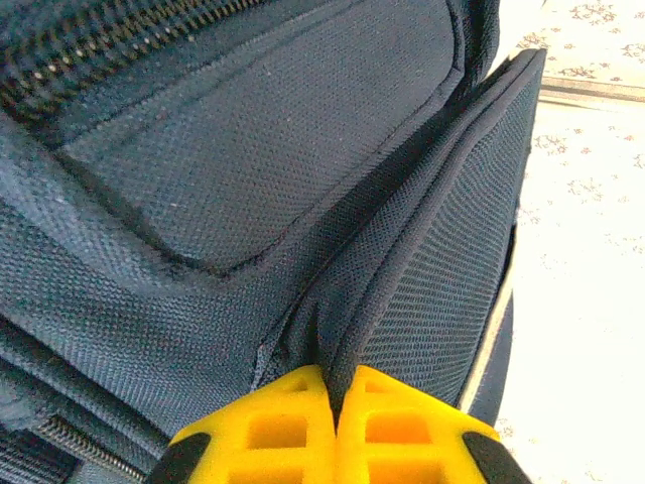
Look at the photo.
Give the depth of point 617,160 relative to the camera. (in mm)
Around 540 mm

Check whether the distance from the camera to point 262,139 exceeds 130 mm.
Nope

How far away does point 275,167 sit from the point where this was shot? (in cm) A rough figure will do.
Around 8 cm

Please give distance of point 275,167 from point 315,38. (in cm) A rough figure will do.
Around 3 cm

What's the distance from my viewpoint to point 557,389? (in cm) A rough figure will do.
Around 50 cm

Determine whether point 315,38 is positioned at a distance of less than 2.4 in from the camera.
Nope

